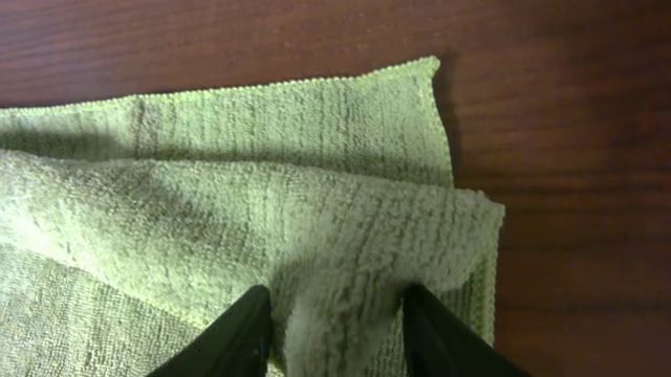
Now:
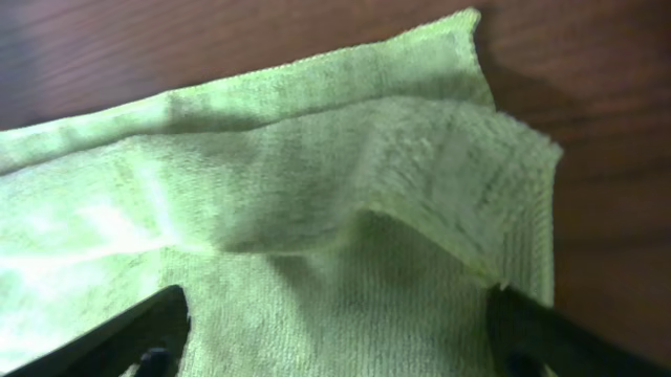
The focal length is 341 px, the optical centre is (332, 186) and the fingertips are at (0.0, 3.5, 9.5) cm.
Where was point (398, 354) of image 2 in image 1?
out of view
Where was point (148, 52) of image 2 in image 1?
[125, 53]
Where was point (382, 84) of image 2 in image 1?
[349, 116]
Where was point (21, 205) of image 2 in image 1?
out of view
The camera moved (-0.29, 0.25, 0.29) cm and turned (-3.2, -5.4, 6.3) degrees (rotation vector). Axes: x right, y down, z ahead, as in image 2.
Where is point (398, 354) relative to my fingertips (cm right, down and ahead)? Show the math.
Same point in image 1: out of view, so can't triangulate
Estimated depth ≈ 10.1 cm
Right of the camera = (x − centre x) × depth / focal length = (398 − 332) × 10.1 / 341 = 2.0 cm
Down from the camera = (y − centre y) × depth / focal length = (354 − 186) × 10.1 / 341 = 5.0 cm
From the fingertips = (right, down, depth) − fingertips = (2.0, 5.0, 10.1) − (0.0, 3.5, 9.5) = (2.0, 1.5, 0.6) cm
Would the fingertips close on that exact spot? maybe
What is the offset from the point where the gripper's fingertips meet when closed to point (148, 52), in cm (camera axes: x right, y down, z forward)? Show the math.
Same point in image 1: (125, 53)
Lens distortion: small
Without the rotation = (125, 53) rotated by (3.2, 5.4, -6.3) degrees = (149, 60)
Parallax in y = 60 − 52 = 8 px, too small to triangulate
Estimated depth ≈ 17.2 cm
Right of the camera = (x − centre x) × depth / focal length = (148 − 332) × 17.2 / 341 = -9.3 cm
Down from the camera = (y − centre y) × depth / focal length = (52 − 186) × 17.2 / 341 = -6.8 cm
From the fingertips = (right, down, depth) − fingertips = (-9.3, -6.8, 17.2) − (0.0, 3.5, 9.5) = (-9.3, -10.3, 7.7) cm
Would the fingertips close on that exact spot? no
